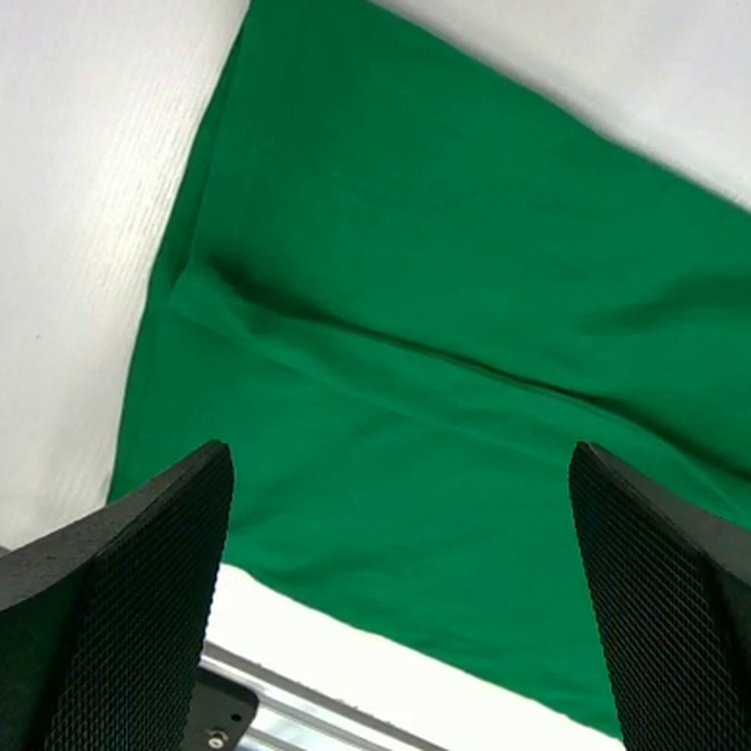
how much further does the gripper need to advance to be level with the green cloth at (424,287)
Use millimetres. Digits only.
157
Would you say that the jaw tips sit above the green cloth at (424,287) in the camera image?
no
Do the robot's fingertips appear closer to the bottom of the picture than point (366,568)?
no
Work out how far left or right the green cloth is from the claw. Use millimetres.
right: 8
